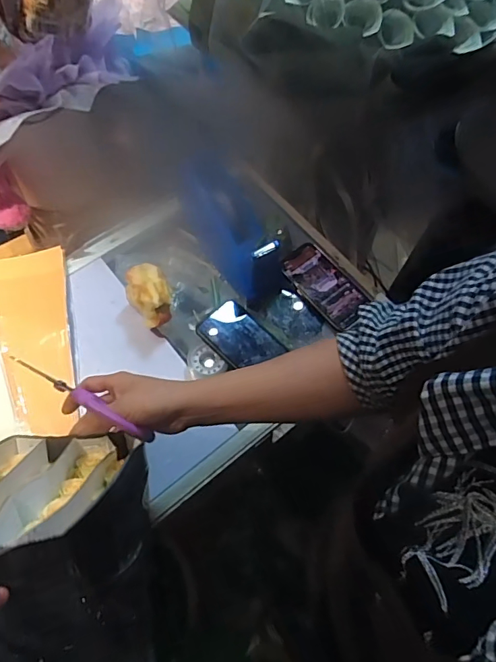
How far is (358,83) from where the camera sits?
554mm

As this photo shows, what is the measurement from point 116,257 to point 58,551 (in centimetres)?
44.9

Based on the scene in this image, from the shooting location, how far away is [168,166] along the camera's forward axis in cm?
105.1

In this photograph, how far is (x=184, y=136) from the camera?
1.004 meters

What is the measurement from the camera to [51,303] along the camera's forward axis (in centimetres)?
64.7

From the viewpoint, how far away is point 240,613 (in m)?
1.064

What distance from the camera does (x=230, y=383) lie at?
450mm

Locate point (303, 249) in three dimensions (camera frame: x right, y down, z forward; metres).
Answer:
(0.086, -0.127, 0.698)

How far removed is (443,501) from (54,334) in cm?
53.6

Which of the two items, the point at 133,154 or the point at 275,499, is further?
the point at 275,499

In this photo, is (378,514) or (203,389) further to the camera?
(203,389)

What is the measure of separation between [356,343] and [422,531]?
0.642ft

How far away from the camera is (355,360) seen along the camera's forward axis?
42.9cm

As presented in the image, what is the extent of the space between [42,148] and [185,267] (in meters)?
0.471

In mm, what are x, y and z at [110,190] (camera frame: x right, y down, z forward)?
(-321, -329, 1056)

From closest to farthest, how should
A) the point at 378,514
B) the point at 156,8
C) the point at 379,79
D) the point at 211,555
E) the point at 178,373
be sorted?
the point at 378,514, the point at 379,79, the point at 178,373, the point at 156,8, the point at 211,555

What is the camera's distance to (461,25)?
539 mm

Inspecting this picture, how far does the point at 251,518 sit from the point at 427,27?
1.070 metres

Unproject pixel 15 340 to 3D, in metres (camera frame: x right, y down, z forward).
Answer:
(-0.316, 0.012, 0.612)

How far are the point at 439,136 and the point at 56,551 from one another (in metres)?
0.893

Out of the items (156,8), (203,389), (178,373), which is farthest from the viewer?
(156,8)

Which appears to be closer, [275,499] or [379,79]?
[379,79]

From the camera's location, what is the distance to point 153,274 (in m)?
0.619
